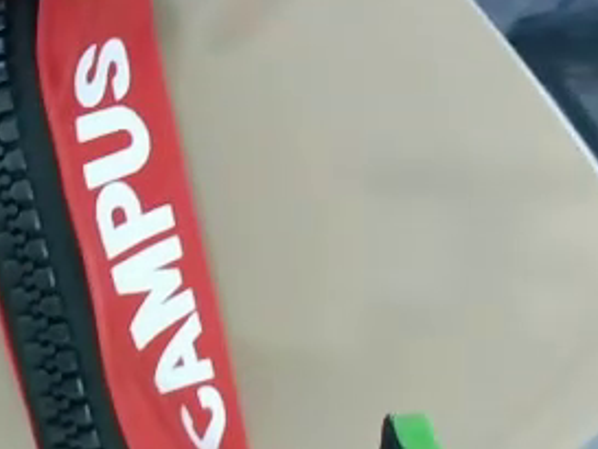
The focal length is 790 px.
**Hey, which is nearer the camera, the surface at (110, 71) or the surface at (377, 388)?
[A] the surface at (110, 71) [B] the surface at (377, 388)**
[A]

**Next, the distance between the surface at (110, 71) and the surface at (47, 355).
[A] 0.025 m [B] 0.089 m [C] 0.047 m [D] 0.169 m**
[B]

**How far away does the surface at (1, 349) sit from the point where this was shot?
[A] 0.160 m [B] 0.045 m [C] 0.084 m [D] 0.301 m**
[D]

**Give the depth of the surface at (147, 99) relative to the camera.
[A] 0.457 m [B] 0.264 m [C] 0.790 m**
[B]

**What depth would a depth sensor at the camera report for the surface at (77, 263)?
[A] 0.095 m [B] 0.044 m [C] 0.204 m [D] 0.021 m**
[C]

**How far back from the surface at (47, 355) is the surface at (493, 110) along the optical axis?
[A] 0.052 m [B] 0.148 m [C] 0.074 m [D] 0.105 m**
[D]

